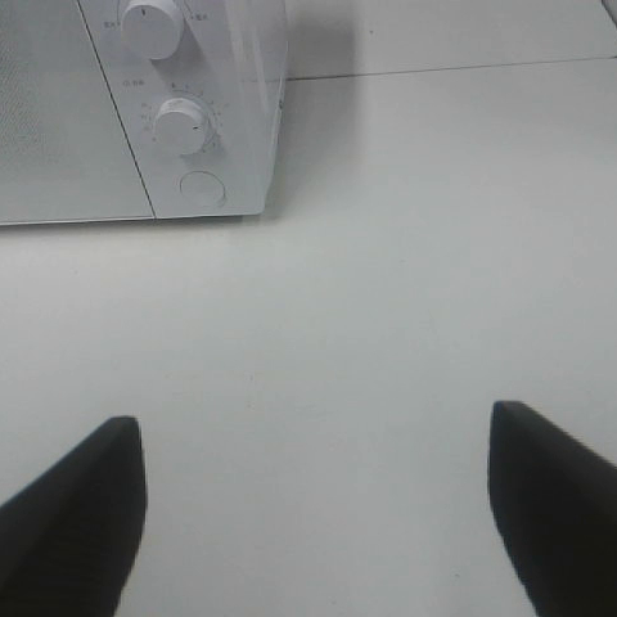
The side offset from the fingertips to the microwave at (44, 109) works out to 18.6 centimeters left.
Compared with the fingertips, the larger white power knob at (153, 25) sits off to the side by 9.3 centimeters left.
For the arm to point straight at the microwave at (44, 109), its up/down shift in the gripper's own frame is 2.9 centimeters up.
Along the gripper's pointing direction, the microwave at (44, 109) lies ahead of the fingertips by 39.1 centimeters.
The along-axis distance from the fingertips to the larger white power knob at (153, 25) works out to 34.0 centimeters.
